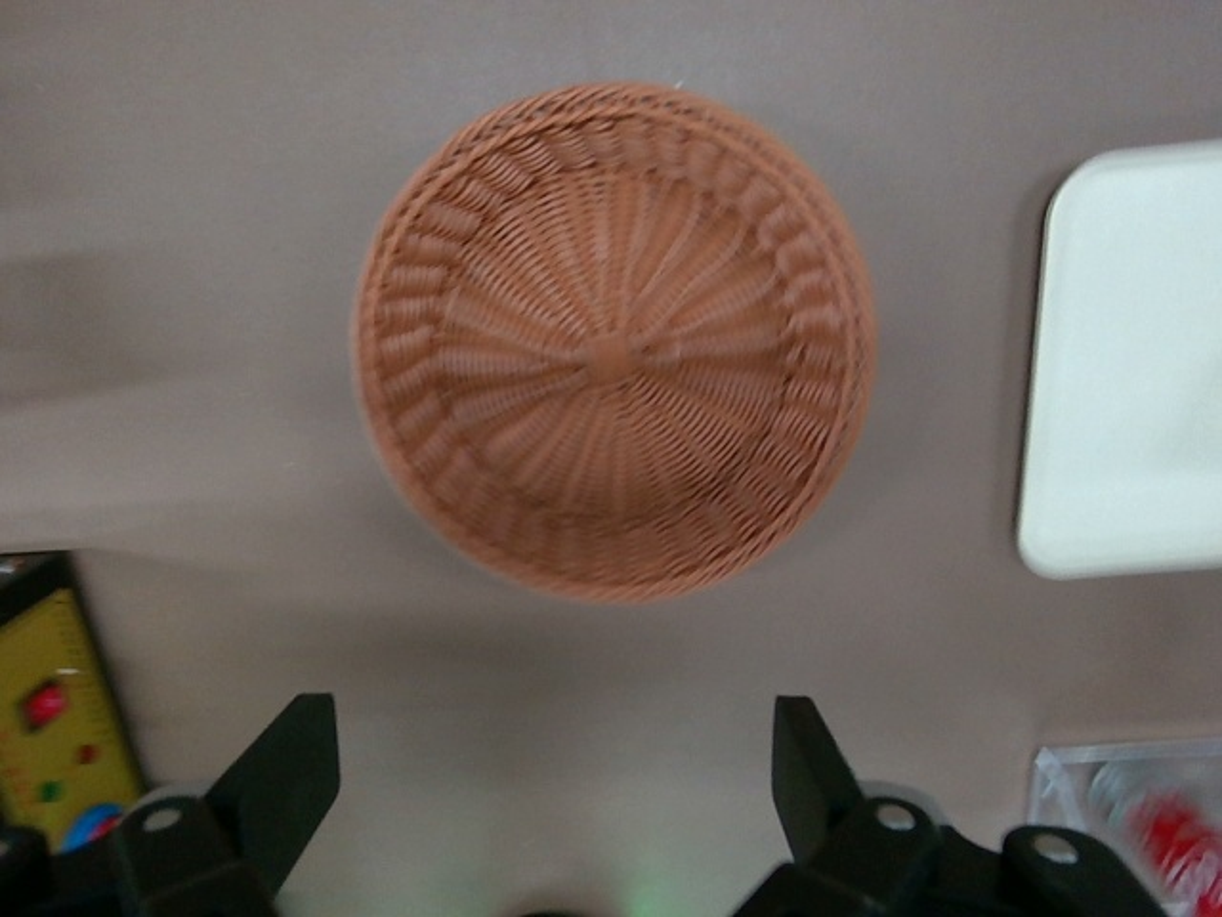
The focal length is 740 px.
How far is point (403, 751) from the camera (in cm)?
57.3
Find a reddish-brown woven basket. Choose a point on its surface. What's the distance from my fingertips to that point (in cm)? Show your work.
Where the fingertips would meet: at (561, 705), depth: about 16.3 cm
Reddish-brown woven basket: at (617, 319), depth: about 44.9 cm
Ahead = object depth - fingertip depth = 44.9 - 16.3 = 28.6 cm
Right of the fingertips: about 1.3 cm
Down from the fingertips: about -14.2 cm
Straight-line distance = sqrt(ahead^2 + right^2 + down^2) = sqrt(28.6^2 + 1.3^2 + (-14.2)^2) = 32.0 cm
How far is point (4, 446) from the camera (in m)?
0.497
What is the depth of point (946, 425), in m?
0.482
